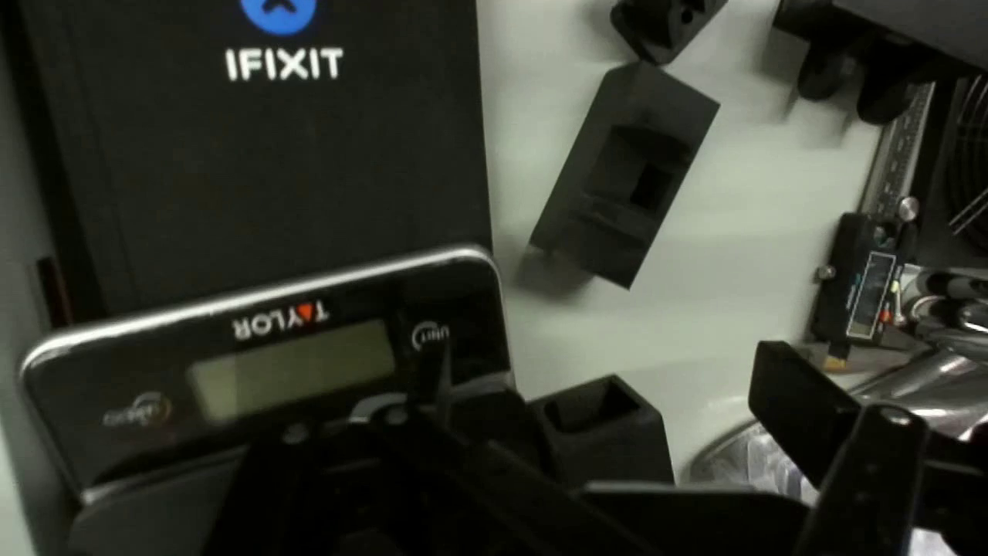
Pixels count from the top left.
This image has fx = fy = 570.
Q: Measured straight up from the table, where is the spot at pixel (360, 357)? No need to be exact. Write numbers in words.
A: four centimetres
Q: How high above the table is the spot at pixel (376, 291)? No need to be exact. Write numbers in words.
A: four centimetres
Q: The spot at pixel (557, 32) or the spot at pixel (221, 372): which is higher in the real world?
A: the spot at pixel (221, 372)
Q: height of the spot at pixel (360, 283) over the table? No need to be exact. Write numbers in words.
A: four centimetres
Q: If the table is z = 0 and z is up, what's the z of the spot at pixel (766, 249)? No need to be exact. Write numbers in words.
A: zero centimetres
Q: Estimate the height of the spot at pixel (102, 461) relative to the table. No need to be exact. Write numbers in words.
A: four centimetres
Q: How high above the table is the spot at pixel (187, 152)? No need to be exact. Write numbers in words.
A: three centimetres
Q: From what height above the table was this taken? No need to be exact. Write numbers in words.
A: twenty-two centimetres
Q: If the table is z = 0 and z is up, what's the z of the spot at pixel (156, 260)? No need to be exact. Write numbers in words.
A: three centimetres
